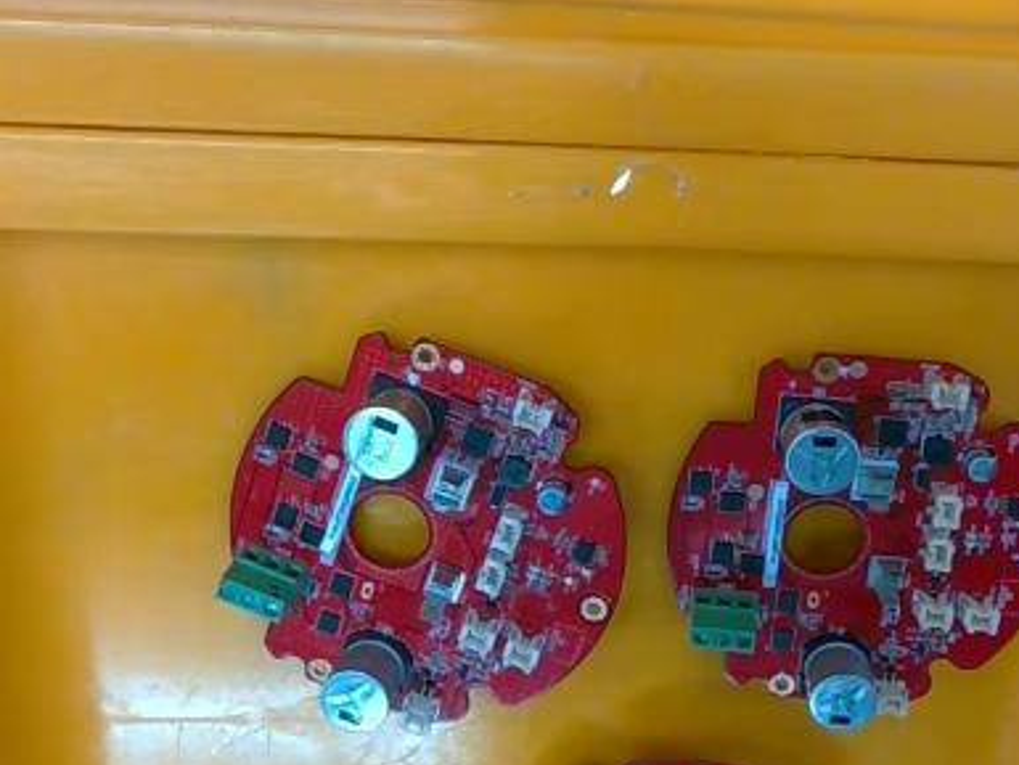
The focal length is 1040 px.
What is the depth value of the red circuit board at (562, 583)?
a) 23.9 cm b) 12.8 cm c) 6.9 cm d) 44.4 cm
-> a) 23.9 cm
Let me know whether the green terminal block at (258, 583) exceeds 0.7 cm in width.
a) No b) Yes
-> b) Yes
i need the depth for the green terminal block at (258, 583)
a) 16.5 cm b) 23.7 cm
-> b) 23.7 cm
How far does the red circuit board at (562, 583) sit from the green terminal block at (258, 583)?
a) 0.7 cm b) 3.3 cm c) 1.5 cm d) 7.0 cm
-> d) 7.0 cm
